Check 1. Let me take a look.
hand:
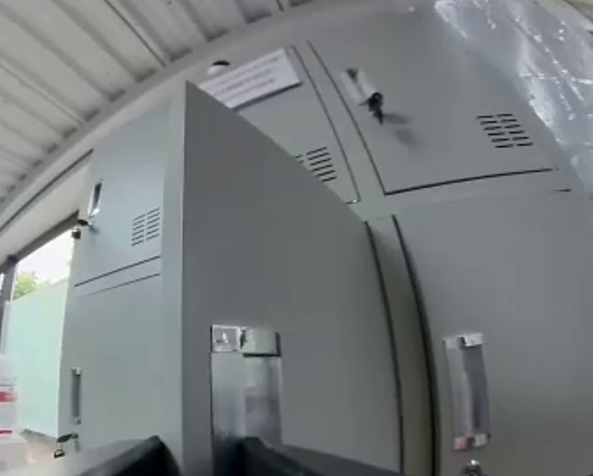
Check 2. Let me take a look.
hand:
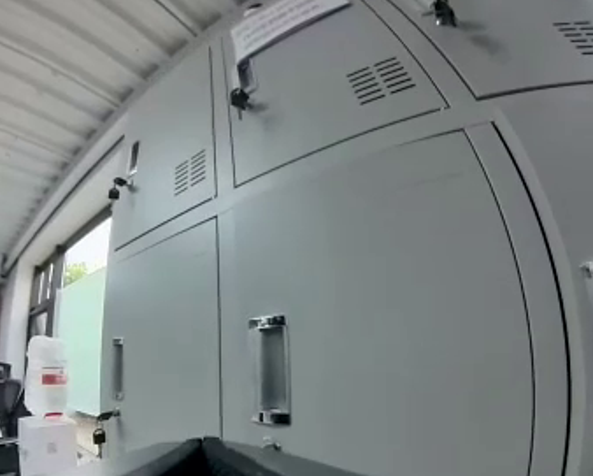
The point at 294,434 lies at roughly 206 mm from the camera.
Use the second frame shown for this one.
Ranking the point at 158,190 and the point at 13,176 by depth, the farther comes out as the point at 13,176.
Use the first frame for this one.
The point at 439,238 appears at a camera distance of 310 mm.
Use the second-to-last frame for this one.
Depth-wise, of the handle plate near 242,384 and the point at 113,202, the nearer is the handle plate near 242,384.
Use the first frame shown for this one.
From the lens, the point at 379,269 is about 307 mm away.
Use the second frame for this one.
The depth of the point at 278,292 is 270 mm.
